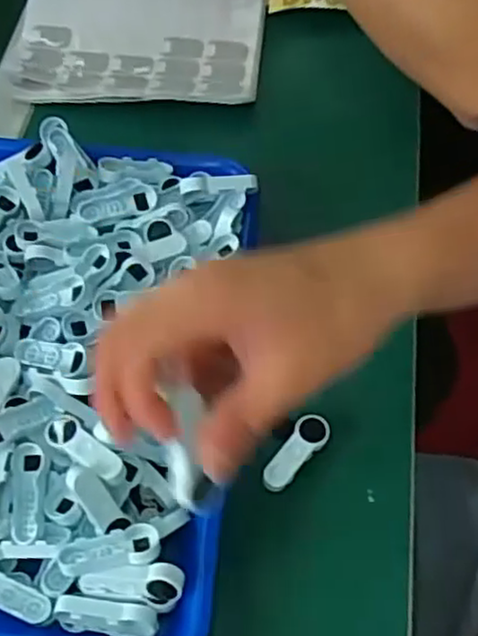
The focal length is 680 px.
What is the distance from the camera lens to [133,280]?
396 millimetres

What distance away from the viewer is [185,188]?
433 mm

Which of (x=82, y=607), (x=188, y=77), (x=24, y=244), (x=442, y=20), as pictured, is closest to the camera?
(x=82, y=607)

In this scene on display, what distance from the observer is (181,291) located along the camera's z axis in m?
0.254

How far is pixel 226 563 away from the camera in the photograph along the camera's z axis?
0.387 m

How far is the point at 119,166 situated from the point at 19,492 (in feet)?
0.746

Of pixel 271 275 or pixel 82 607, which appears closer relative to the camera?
pixel 271 275

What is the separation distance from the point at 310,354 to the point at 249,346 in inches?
0.91

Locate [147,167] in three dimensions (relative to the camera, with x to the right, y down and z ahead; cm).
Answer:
(-6.2, -9.9, 45.7)

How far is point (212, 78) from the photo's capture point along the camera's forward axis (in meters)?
0.546

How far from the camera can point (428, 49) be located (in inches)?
19.10

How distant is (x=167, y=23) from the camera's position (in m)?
0.563

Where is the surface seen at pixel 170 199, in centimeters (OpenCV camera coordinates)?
(-4.5, -7.6, 44.3)

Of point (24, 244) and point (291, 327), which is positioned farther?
point (24, 244)

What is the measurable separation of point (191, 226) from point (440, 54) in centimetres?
20.9

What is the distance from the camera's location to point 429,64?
492 mm

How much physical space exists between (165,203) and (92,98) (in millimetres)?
145

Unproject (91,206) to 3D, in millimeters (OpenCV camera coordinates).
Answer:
(-94, -70, 428)

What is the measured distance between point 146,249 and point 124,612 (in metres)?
0.205

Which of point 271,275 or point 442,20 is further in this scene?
point 442,20

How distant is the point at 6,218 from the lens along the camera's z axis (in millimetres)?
424

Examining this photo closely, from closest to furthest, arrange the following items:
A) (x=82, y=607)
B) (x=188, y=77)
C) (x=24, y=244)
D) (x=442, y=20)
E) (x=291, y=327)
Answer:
(x=291, y=327) < (x=82, y=607) < (x=24, y=244) < (x=442, y=20) < (x=188, y=77)

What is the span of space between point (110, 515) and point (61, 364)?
0.089 meters
